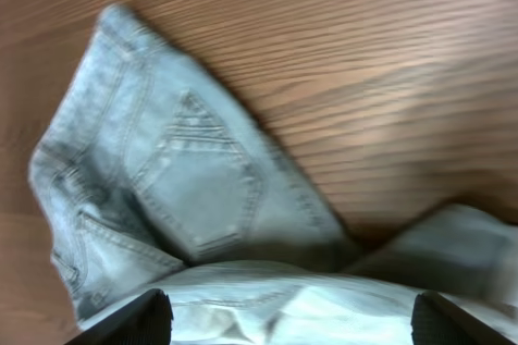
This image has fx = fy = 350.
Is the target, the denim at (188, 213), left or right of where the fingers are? Left.
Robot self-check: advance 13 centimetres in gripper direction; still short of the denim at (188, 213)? yes
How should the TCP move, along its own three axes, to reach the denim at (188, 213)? Left by 10.5 centimetres, down by 10.8 centimetres, forward by 23.9 centimetres.
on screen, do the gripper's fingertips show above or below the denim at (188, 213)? Below.
